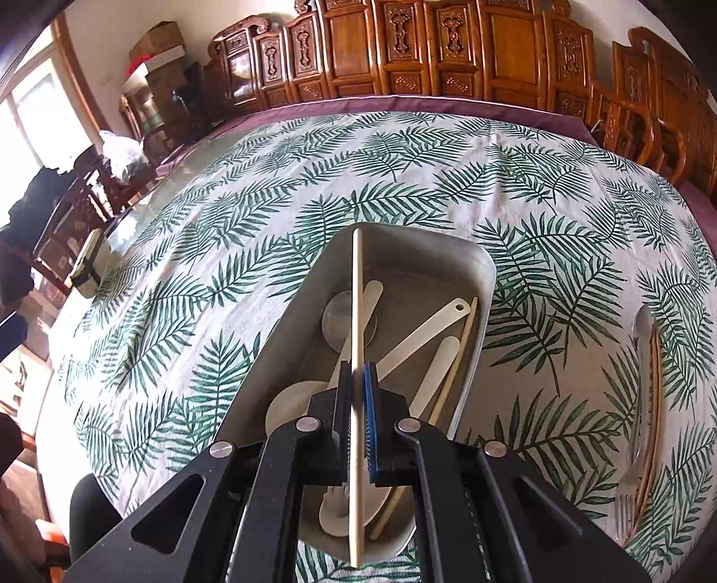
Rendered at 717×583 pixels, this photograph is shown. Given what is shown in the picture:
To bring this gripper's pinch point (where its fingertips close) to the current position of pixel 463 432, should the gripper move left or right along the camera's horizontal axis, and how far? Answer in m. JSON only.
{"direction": "right", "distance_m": 0.070}

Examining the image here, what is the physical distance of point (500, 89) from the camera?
2.378ft

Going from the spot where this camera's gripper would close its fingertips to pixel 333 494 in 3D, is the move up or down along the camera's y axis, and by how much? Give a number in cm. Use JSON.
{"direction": "down", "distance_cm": 7.5}

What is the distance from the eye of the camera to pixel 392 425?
8.2 cm

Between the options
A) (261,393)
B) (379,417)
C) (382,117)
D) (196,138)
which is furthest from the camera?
(196,138)

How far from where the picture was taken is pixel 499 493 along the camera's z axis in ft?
0.161

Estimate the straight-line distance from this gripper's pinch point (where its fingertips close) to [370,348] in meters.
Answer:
0.076

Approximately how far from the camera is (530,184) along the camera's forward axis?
28.3 centimetres

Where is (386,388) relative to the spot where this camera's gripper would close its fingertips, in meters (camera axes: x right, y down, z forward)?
(0.020, 0.023, 0.056)

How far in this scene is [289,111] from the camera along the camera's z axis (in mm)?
1026

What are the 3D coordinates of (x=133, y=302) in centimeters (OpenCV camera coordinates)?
(-32.9, 0.0, 30.9)

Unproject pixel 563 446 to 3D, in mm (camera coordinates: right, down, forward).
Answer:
(144, 101, 133)

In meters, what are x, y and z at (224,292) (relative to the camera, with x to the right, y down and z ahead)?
(-0.143, -0.011, 0.275)

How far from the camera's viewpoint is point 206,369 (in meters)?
0.224

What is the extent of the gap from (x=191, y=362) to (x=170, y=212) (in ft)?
1.252

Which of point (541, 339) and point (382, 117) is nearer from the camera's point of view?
point (541, 339)

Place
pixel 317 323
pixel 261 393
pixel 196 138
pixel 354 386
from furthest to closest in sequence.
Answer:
1. pixel 196 138
2. pixel 317 323
3. pixel 261 393
4. pixel 354 386

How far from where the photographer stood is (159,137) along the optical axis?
1090 mm

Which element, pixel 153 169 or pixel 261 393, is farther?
pixel 153 169

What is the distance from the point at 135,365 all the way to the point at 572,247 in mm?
509

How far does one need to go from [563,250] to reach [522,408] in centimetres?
17.1

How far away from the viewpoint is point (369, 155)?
0.379m

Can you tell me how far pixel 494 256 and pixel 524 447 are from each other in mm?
169

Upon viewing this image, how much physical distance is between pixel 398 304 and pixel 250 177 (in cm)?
37.2

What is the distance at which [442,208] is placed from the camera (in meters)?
0.281

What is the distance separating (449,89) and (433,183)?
930mm

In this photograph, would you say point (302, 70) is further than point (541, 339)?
Yes
